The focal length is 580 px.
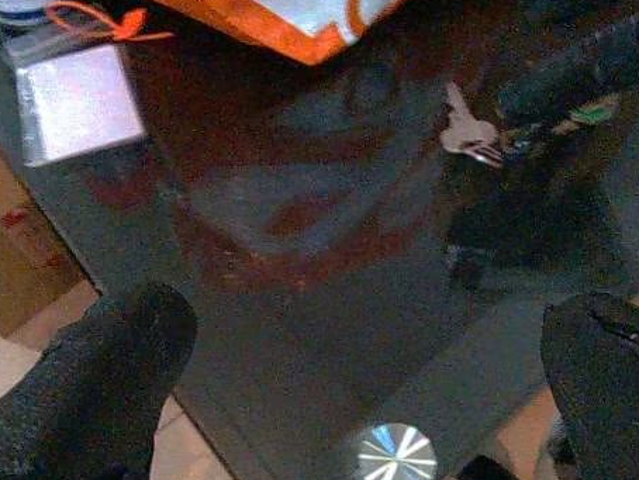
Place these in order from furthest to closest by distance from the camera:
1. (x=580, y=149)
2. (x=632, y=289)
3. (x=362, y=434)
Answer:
(x=580, y=149), (x=632, y=289), (x=362, y=434)

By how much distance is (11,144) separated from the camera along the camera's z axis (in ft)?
1.057

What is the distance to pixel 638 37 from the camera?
238 mm

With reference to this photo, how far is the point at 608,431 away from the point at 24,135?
0.324 metres

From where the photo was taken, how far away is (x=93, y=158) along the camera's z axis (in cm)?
31.3

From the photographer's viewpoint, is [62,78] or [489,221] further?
[62,78]

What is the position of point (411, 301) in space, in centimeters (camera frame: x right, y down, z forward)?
(4.3, 3.0, 26.9)

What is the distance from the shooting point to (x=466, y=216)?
29.4 cm

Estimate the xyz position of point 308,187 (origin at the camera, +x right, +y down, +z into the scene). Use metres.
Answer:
(-0.005, -0.026, 0.304)

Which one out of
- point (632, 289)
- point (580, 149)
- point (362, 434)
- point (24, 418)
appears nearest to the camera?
point (24, 418)

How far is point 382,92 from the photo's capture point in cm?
33.9

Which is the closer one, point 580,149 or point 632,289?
point 632,289

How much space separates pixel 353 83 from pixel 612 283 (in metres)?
0.178

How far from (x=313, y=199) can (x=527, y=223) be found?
4.30 inches

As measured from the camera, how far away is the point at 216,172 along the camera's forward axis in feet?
1.013

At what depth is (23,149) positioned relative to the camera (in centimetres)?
31.6

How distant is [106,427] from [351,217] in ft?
0.761

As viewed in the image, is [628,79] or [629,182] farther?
[629,182]

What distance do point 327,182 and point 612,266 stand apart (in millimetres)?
147

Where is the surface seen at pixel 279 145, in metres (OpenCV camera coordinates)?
(-0.022, -0.051, 0.319)

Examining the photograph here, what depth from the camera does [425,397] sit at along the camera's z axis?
245mm

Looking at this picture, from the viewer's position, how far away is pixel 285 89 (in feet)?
1.119

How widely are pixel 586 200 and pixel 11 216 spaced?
73.4 cm
